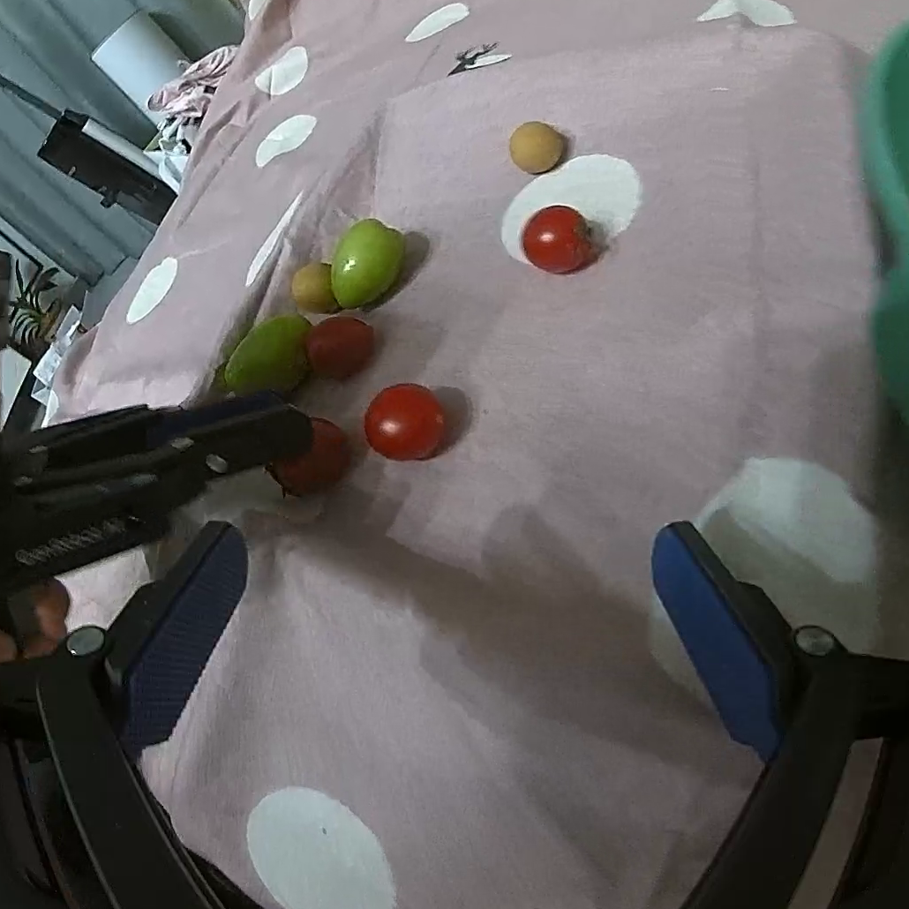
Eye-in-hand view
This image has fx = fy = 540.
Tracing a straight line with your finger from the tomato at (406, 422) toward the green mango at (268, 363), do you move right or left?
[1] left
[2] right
[1]
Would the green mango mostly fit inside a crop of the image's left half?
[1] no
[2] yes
[2]
